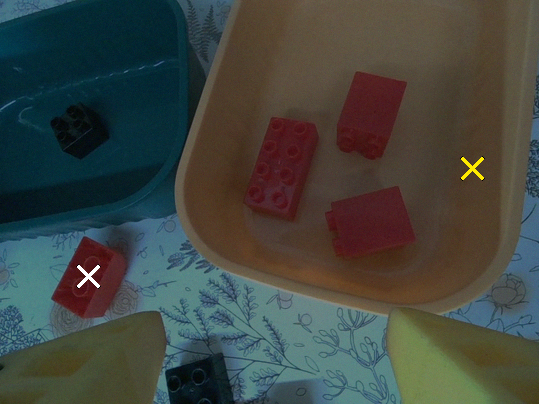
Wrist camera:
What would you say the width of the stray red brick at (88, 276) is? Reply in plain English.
Width-wise, the stray red brick at (88, 276) comes in at 38 mm.
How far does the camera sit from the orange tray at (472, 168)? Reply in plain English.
In camera coordinates, the orange tray at (472, 168) has a depth of 188 mm.
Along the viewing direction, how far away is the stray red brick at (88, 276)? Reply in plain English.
The z-distance from the camera to the stray red brick at (88, 276) is 224 mm.
